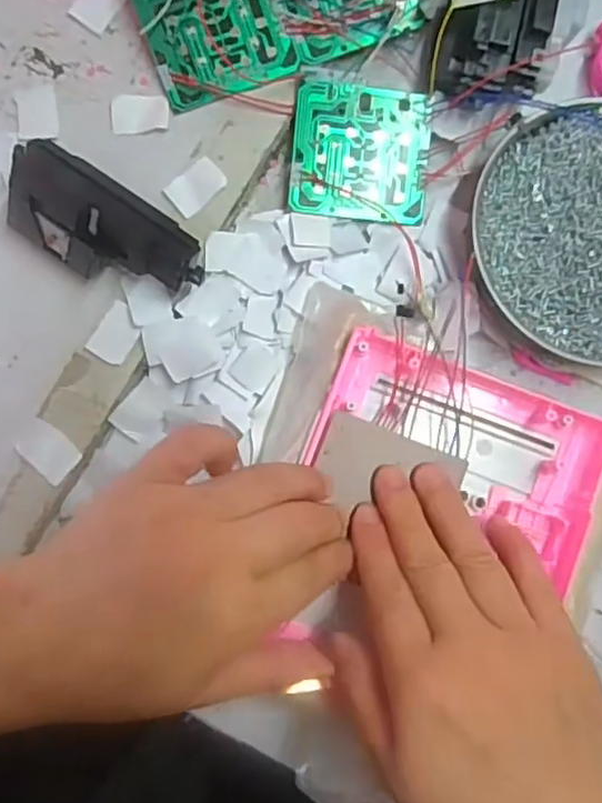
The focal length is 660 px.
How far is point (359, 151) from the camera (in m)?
0.35
